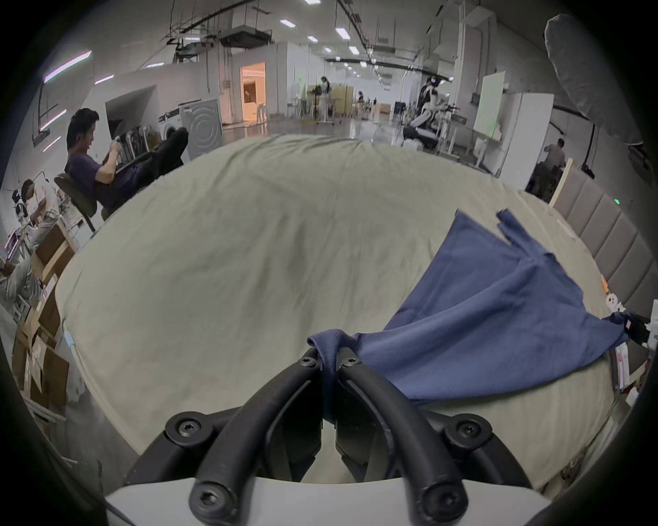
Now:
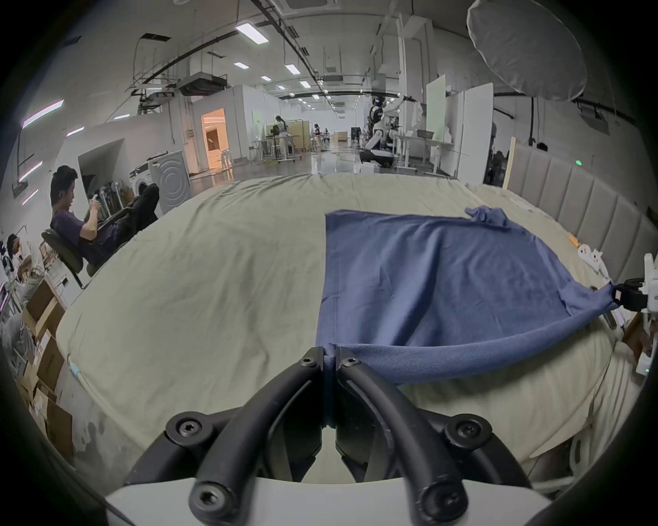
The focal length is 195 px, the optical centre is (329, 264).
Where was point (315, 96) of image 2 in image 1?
[362, 63]
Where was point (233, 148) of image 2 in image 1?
[270, 103]
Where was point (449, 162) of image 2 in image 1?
[493, 160]
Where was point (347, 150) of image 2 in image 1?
[388, 123]
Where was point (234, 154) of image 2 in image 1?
[271, 109]
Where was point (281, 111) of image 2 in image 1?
[326, 73]
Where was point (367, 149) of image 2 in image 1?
[412, 127]
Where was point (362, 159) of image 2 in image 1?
[405, 135]
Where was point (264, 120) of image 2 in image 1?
[306, 79]
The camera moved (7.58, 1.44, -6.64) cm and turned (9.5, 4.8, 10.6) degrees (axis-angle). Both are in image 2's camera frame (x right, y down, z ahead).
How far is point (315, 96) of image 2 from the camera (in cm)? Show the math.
Same point in image 1: (362, 63)
Lens distortion: too large to triangulate
Estimated depth: about 525.7 cm
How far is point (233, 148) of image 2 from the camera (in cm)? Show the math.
Same point in image 1: (270, 103)
Lens distortion: too large to triangulate
Estimated depth: about 558.7 cm
